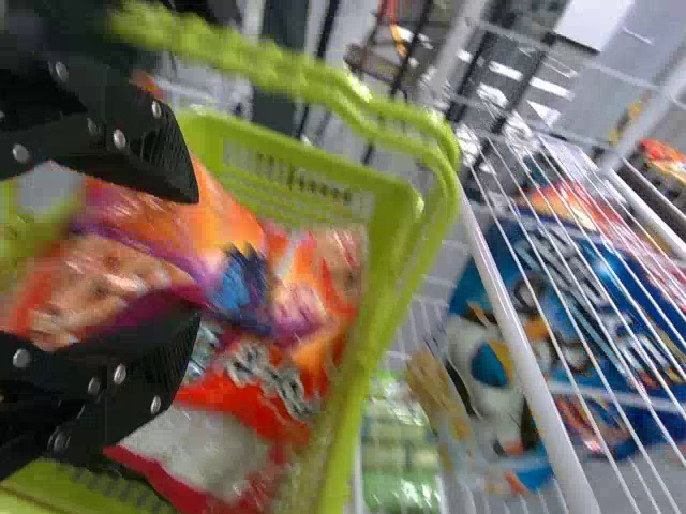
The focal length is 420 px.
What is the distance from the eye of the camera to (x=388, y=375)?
0.787 m

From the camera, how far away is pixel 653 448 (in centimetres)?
31.9

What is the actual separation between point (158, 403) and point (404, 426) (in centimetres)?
63.1

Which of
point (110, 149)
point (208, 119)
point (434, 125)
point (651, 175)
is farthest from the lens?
point (651, 175)

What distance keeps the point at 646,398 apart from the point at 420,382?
0.776ft

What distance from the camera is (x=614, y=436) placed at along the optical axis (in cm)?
33.6

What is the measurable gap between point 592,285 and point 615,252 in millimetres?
40

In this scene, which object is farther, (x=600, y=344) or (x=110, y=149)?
(x=600, y=344)

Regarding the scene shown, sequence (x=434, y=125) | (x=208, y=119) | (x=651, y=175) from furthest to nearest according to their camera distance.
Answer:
(x=651, y=175) > (x=208, y=119) > (x=434, y=125)

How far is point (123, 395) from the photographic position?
0.404ft

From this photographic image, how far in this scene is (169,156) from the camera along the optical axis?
0.141m

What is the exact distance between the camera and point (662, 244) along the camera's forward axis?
42.3 cm

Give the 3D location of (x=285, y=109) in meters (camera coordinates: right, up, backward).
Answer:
(-0.285, 0.667, -1.937)

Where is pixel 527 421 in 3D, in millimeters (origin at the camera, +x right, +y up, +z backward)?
(167, -156, -390)

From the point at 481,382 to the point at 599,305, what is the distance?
0.441ft

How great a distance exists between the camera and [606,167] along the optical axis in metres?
0.508

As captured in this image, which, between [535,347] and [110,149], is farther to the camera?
[535,347]

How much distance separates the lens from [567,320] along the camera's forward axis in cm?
38.8

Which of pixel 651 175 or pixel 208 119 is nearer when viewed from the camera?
pixel 208 119

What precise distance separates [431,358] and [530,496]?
168 mm

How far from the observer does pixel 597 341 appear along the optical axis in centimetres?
36.1

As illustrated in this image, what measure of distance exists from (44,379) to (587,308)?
40.0cm

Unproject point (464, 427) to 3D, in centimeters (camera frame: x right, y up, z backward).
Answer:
(12.0, -17.9, -43.3)
